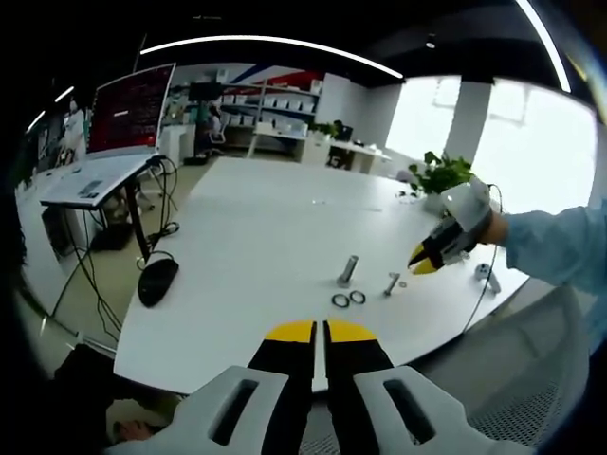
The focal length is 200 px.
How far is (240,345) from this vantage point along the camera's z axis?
24.0cm

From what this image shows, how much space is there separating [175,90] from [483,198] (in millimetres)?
5648

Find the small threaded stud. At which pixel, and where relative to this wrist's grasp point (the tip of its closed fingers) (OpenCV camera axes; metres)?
(393, 282), offset (0.155, 0.055, 0.248)

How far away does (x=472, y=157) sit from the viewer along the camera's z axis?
1.942 m

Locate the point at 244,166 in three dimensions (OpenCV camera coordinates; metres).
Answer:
(-0.376, -0.331, 0.957)

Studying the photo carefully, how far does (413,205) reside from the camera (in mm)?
1011

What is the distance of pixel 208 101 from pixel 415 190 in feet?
13.834

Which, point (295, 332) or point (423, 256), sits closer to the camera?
point (295, 332)

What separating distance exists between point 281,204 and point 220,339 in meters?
0.483

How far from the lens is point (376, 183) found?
1201 mm

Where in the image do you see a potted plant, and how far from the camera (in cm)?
(440,176), 89.7 cm

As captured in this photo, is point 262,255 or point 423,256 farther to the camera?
point 262,255

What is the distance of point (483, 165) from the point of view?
5.886 ft

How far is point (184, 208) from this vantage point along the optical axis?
505mm

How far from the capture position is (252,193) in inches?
26.79

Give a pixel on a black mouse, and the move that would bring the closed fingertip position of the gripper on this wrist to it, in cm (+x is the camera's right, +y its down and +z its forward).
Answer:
(158, 281), offset (-27.1, 3.8, 13.6)

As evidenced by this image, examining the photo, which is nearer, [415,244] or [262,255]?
[262,255]

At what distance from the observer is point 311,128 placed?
3309 millimetres

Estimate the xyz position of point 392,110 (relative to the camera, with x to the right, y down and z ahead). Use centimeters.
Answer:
(175.2, -278.5, 382.8)

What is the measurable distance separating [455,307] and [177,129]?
4021 mm
